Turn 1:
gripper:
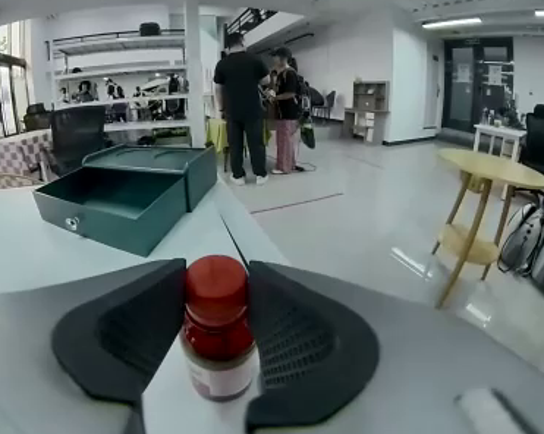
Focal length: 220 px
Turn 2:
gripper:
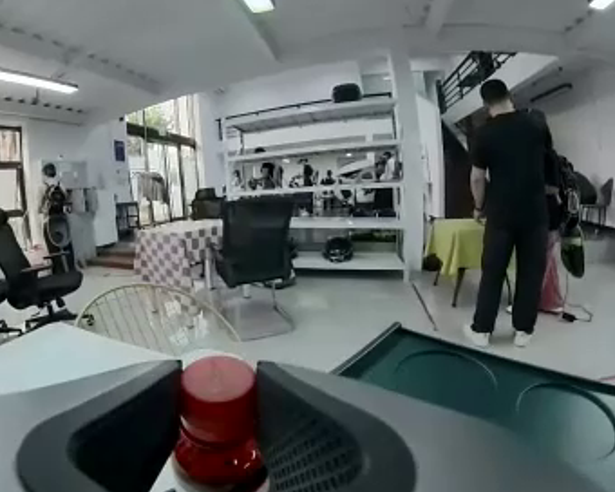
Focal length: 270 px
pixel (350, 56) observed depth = 3.29 m
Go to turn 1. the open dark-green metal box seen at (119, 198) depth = 0.38 m
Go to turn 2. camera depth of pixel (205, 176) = 5.65 m
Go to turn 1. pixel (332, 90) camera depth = 5.34 m
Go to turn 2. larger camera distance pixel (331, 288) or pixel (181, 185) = Pixel (181, 185)
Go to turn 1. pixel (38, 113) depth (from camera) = 2.24 m
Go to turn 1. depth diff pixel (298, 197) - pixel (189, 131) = -1.20 m
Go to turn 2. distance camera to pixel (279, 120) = 3.25 m
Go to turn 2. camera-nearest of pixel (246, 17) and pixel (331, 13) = Pixel (246, 17)
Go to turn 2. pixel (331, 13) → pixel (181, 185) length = 4.63 m
